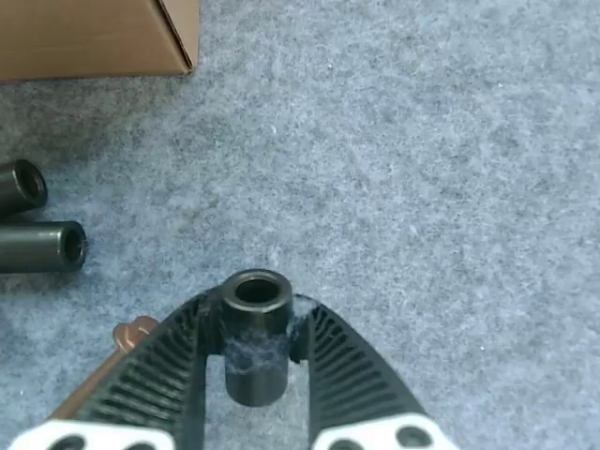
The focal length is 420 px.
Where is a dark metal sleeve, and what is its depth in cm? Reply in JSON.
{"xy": [47, 246], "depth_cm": 13.9}
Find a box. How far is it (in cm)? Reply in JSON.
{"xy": [51, 37], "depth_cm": 14.2}
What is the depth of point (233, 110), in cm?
16.6
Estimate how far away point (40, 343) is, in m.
0.15
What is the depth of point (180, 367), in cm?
9.4
